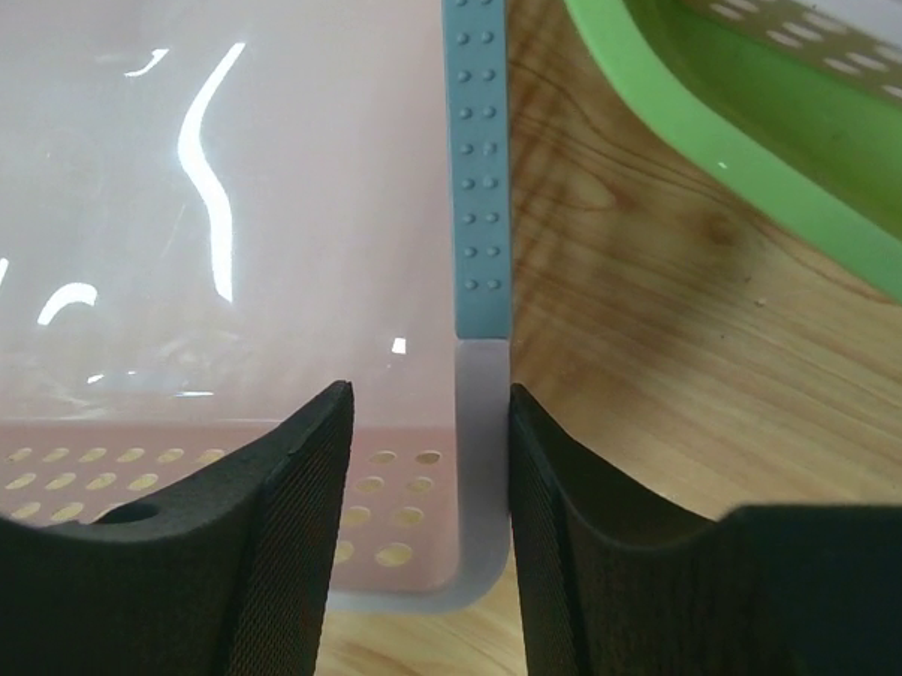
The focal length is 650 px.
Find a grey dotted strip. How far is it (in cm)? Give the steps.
Pixel: (468, 120)
Edge pixels: (451, 149), (508, 147)
Span in the image = √((508 - 451)² + (149 - 147)²) = 57 px
Real span ≈ 1.0 cm
Distance from the camera = focal length · real span / span in the image = 650 · 1.0 / 57 = 11.4 cm
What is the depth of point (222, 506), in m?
0.077
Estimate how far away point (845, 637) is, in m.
0.030
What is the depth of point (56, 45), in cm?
21.6
